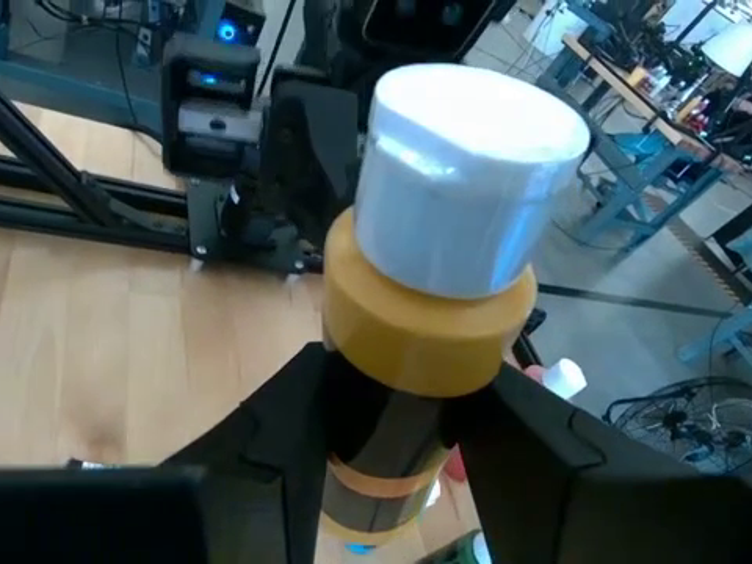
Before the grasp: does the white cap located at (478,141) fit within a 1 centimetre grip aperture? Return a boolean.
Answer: false
